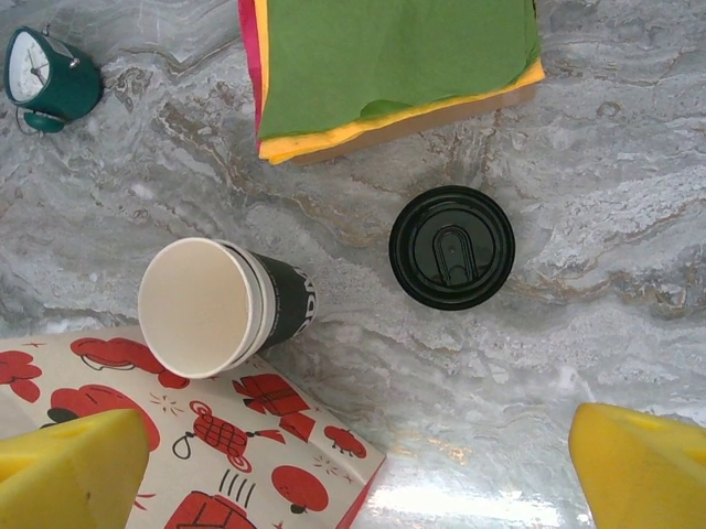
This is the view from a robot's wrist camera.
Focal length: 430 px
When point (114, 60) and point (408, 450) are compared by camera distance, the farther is point (114, 60).
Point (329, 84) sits 31.5cm from the camera.
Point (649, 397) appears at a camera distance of 29.1cm.
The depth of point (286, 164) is 39.7cm.
